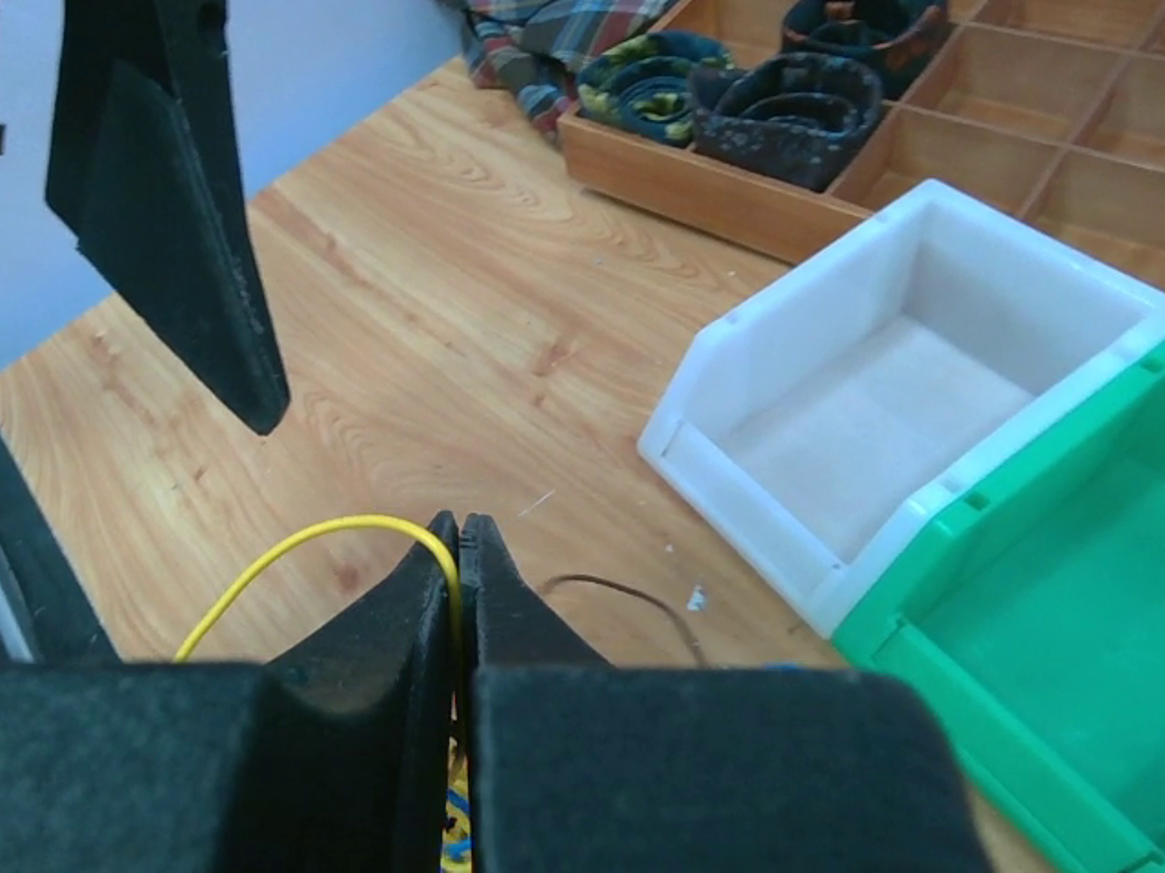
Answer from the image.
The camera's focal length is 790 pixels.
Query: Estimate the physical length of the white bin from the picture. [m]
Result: Physically, the white bin is about 0.184 m in length.
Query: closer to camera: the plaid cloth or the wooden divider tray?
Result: Between the plaid cloth and the wooden divider tray, the one closer to the camera is the wooden divider tray.
